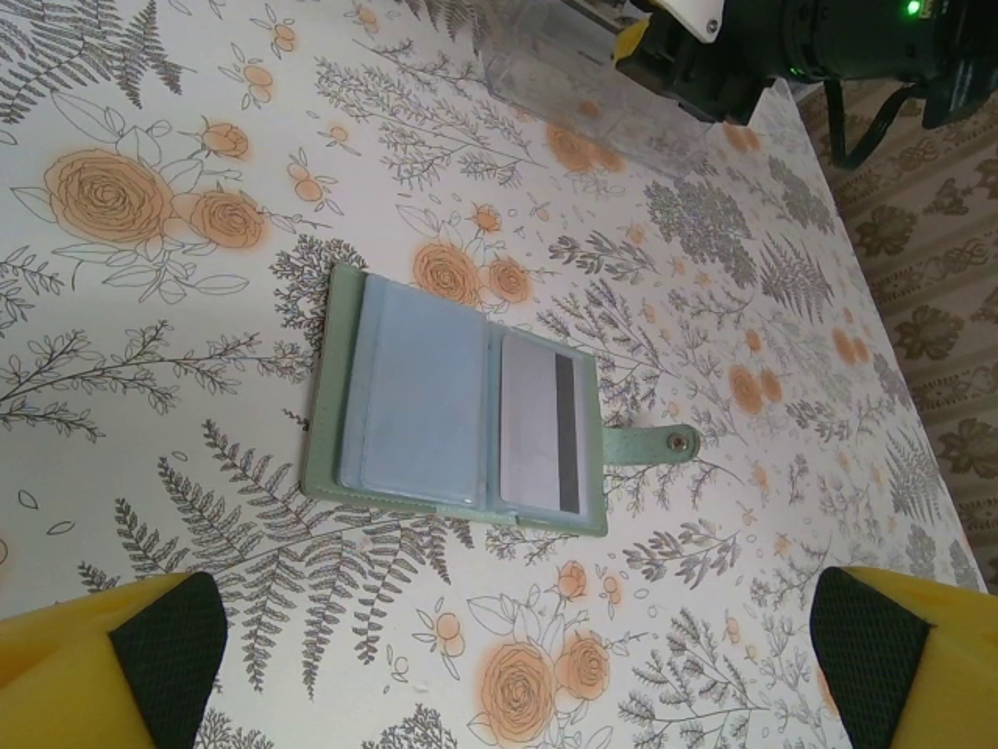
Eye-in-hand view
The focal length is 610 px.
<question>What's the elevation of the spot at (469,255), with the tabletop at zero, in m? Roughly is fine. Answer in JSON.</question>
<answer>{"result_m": 0.00}</answer>
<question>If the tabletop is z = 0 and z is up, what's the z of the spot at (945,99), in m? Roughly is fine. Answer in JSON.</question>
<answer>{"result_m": 0.19}</answer>
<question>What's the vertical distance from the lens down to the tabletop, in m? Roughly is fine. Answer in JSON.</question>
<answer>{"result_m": 0.23}</answer>
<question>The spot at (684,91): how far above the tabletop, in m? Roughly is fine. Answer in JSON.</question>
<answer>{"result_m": 0.11}</answer>
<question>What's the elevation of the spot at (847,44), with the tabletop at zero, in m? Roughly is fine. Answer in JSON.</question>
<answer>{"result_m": 0.18}</answer>
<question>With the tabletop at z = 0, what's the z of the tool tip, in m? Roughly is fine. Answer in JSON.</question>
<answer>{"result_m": 0.15}</answer>
